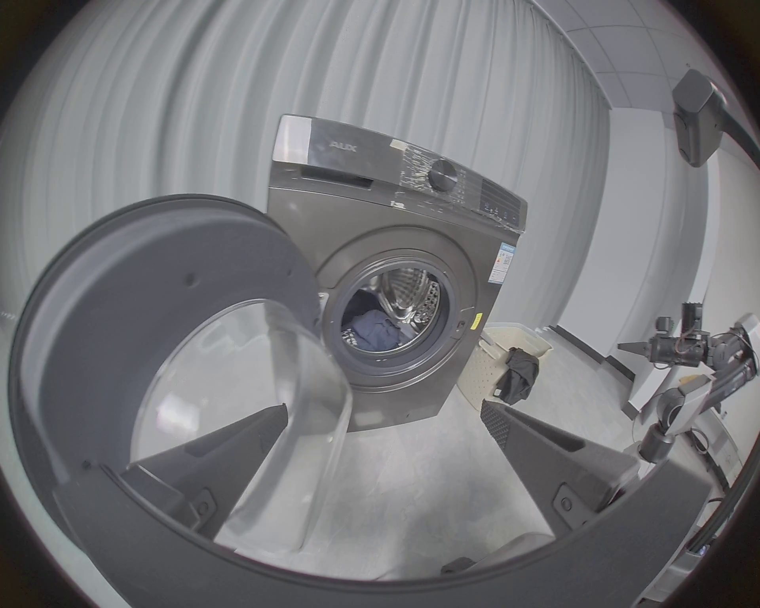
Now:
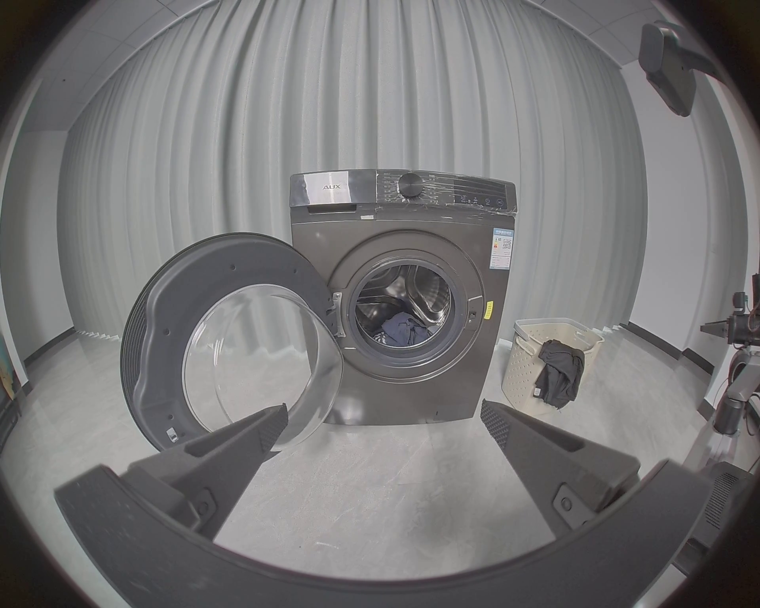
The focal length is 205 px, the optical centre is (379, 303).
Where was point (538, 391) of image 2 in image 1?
[499, 392]
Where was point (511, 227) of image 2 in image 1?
[514, 244]
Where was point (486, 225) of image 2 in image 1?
[496, 238]
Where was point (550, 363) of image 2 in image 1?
[514, 369]
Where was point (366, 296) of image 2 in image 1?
hidden
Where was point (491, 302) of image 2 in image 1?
[480, 314]
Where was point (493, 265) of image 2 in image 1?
[491, 279]
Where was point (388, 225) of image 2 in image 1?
[406, 218]
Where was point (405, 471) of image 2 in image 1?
[383, 479]
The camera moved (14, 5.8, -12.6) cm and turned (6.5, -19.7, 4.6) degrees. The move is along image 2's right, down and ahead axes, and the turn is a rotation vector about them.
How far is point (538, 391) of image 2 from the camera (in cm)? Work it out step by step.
Same point in image 1: (499, 392)
Lens distortion: too large to triangulate
Depth ≈ 59.4 cm
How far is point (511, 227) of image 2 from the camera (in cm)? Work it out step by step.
Same point in image 1: (514, 244)
Lens distortion: too large to triangulate
Depth ≈ 47.3 cm
